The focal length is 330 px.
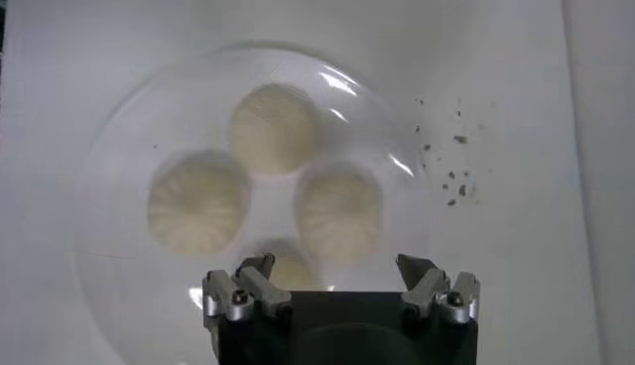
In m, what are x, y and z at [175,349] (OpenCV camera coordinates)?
(-0.122, 0.137, 0.273)

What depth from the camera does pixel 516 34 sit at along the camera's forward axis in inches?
14.19

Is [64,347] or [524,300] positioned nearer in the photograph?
[64,347]

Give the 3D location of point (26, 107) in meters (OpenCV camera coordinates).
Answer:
(-0.258, -0.069, 0.286)

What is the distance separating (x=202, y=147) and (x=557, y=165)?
0.370 metres

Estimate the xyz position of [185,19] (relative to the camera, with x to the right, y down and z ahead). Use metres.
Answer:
(-0.131, -0.160, 0.314)

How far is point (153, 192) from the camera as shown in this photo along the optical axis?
0.290m

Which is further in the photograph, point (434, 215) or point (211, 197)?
point (434, 215)

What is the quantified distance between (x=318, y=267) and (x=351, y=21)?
25.1 centimetres

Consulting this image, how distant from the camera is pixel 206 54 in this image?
0.314 meters

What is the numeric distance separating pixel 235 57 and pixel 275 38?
0.048 meters

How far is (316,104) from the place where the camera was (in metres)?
0.320

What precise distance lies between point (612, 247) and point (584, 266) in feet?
0.113

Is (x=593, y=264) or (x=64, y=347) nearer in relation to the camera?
(x=64, y=347)

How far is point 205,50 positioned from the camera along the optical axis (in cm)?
31.4

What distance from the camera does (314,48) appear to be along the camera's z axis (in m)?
0.331

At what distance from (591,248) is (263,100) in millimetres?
375

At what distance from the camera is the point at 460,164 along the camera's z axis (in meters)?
0.344

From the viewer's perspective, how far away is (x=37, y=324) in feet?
0.880

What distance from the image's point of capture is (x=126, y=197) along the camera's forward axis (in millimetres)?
284

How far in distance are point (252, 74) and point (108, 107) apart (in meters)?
0.133
